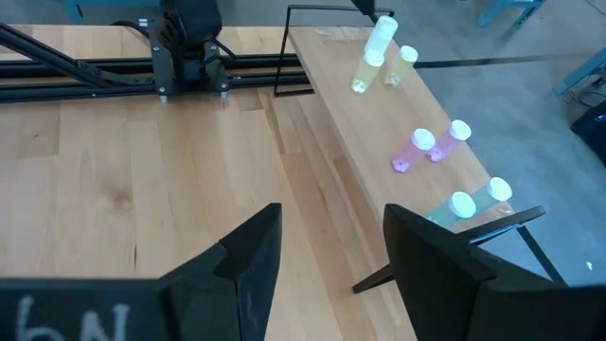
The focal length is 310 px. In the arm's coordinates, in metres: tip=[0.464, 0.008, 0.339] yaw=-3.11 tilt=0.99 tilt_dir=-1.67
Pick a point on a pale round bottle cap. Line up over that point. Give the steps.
Pale round bottle cap: at (423, 140)
Going straight down, the gripper lands at: (256, 338)
Gap right in the image ~ 0.158 m
Gap up in the image ~ 0.182 m
Image right, in the arm's axes = (cos(yaw), sin(yaw)) = (cos(-3.11), sin(-3.11)) = (-1.000, -0.032)
Image up, in the arm's axes = (-sin(yaw), cos(yaw)) = (0.032, -1.000)
Move = gap right * image right + gap up * image up = 0.158 * (-1.000, -0.032) + 0.182 * (0.032, -1.000) = (-0.152, -0.187) m
Goal = tip + move = (0.464, 0.008) + (-0.152, -0.187) = (0.312, -0.179) m
Distance to move = sqrt((-0.152)**2 + (-0.187)**2) = 0.241 m
Lined up before the move (within 0.02 m)? 0.241 >= 0.02, so no
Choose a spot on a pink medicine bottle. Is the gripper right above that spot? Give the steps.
Pink medicine bottle: at (457, 134)
Going straight down, the gripper lands at: (256, 338)
Gap right in the image ~ 0.213 m
Gap up in the image ~ 0.206 m
Image right, in the arm's axes = (cos(yaw), sin(yaw)) = (cos(-3.11), sin(-3.11)) = (-1.000, -0.032)
Image up, in the arm's axes = (-sin(yaw), cos(yaw)) = (0.032, -1.000)
Move = gap right * image right + gap up * image up = 0.213 * (-1.000, -0.032) + 0.206 * (0.032, -1.000) = (-0.206, -0.213) m
Goal = tip + move = (0.464, 0.008) + (-0.206, -0.213) = (0.258, -0.205) m
Distance to move = sqrt((-0.206)**2 + (-0.213)**2) = 0.296 m
Lined up (within 0.02 m)? 0.296 >= 0.02, so no
